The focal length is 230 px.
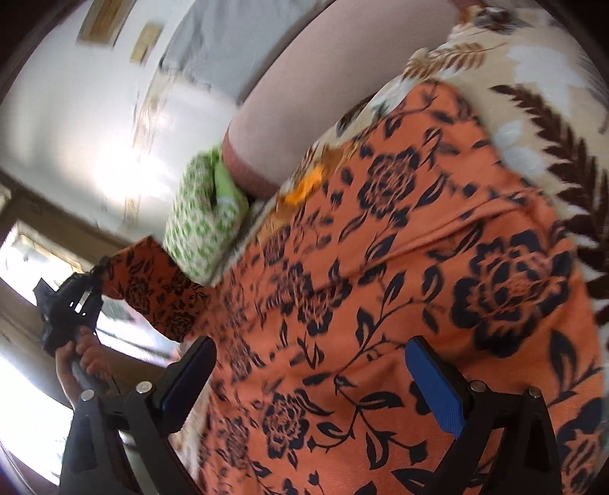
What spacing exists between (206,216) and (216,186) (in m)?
0.123

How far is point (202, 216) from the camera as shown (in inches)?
19.08

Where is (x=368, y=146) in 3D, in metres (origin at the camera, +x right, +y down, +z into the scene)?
(0.071, -0.139, 0.240)

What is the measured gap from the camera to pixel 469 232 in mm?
115

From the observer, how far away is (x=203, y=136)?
2.318 ft

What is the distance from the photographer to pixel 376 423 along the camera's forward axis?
107 millimetres

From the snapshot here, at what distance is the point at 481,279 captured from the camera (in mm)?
98

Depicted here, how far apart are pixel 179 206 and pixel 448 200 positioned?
1.994ft

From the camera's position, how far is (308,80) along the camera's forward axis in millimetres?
345

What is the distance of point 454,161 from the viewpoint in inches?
5.45

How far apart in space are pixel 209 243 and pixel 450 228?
19.43 inches

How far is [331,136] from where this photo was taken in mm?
374

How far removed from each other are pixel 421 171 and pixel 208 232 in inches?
17.96

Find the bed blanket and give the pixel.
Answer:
(533, 125)

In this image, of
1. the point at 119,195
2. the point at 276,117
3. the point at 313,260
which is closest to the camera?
the point at 313,260

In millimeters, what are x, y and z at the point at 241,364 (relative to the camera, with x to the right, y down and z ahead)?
(-87, 129, 281)

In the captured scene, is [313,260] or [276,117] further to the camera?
[276,117]
